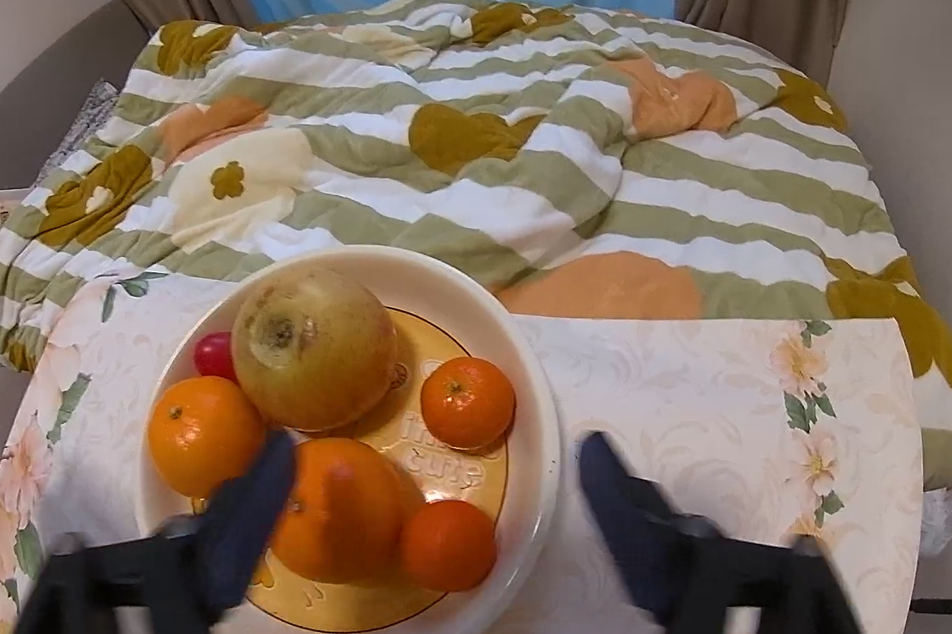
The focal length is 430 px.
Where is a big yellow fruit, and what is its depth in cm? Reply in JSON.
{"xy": [314, 355], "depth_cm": 15.5}
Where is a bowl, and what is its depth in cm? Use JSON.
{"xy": [532, 408], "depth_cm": 15.9}
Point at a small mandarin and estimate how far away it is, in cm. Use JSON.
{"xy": [449, 545], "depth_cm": 13.5}
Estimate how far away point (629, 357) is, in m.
0.204
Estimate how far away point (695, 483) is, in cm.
15.7
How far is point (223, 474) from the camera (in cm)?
16.2
